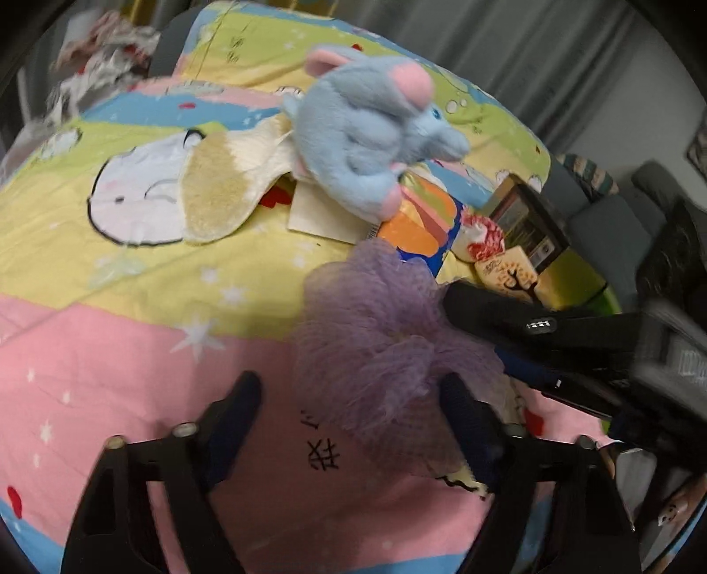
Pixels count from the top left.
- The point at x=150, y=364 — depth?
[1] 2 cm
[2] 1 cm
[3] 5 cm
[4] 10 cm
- [4] 10 cm
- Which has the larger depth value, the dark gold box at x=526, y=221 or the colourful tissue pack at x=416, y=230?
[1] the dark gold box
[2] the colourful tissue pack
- [1] the dark gold box
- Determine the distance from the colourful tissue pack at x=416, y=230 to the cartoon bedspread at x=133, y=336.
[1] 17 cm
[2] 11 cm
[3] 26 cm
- [1] 17 cm
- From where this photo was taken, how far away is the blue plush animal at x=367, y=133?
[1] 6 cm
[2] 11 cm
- [2] 11 cm
